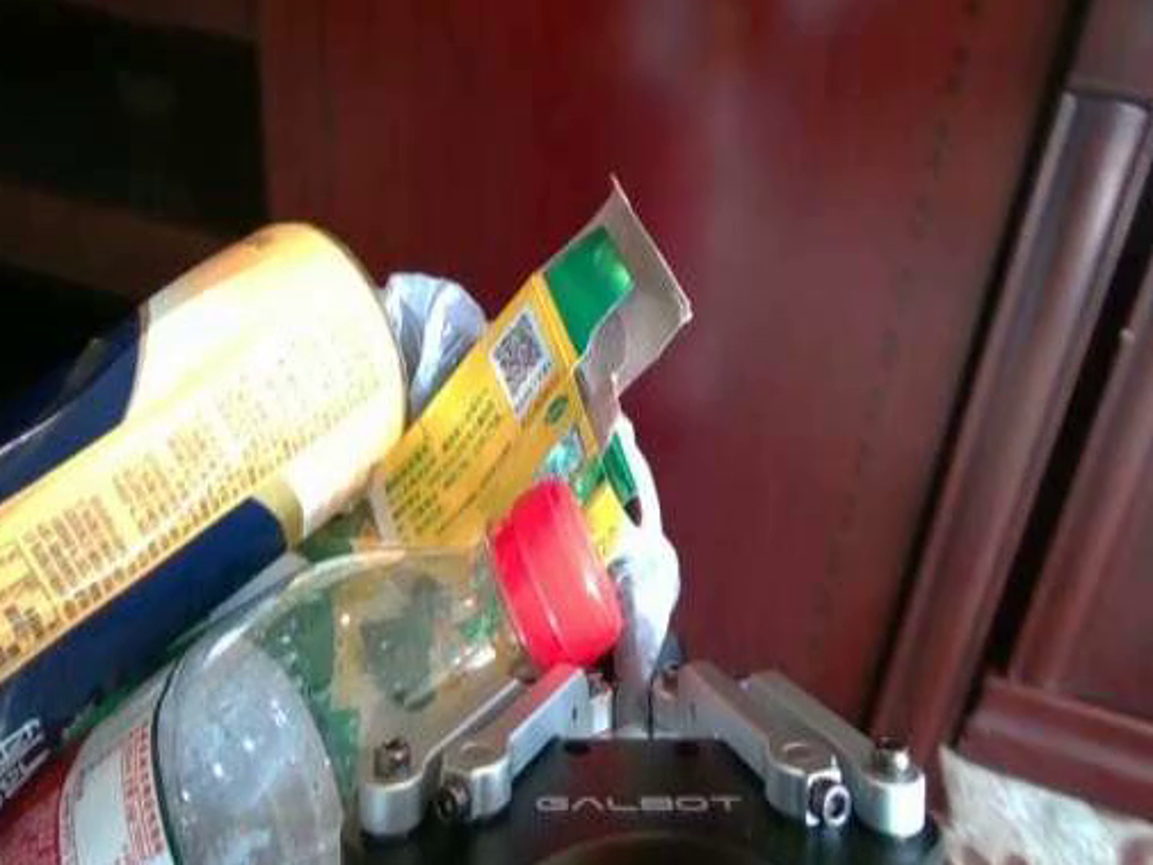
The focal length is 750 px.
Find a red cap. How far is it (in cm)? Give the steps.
Position in the image: (560, 594)
Opposite edges: (505, 599), (597, 558)
Size in pixels = √((597 - 505)² + (599 - 558)²) = 101 px
Real size ≈ 2.2 cm
Depth = focal length × real size / size in pixels = 750 × 2.2 / 101 = 16.3 cm
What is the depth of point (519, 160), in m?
0.465
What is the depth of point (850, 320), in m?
0.451
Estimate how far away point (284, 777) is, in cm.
15.5
